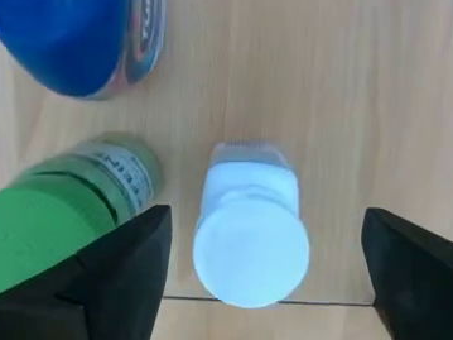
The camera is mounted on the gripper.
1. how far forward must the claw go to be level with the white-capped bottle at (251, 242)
0.022 metres.
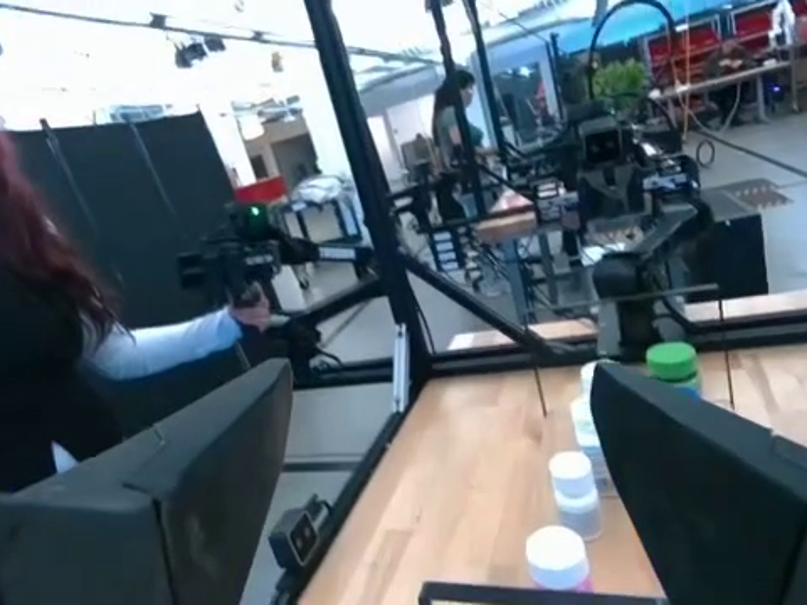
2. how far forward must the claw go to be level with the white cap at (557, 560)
0.178 metres.
